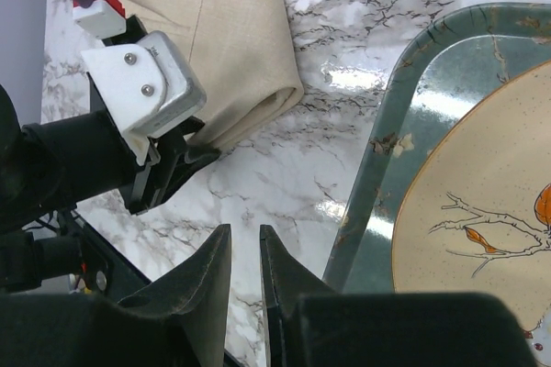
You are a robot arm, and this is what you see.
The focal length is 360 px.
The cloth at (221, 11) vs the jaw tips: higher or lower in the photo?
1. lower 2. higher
2. higher
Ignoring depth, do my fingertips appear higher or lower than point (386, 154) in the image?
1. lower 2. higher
1. lower
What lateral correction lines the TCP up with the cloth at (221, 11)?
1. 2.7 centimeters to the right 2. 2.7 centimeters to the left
2. 2.7 centimeters to the left
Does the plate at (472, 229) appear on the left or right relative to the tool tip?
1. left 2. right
2. right
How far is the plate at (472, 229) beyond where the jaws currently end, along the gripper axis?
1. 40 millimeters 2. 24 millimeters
2. 24 millimeters
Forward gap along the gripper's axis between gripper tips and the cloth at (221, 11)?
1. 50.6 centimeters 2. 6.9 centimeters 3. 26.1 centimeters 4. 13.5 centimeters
3. 26.1 centimeters
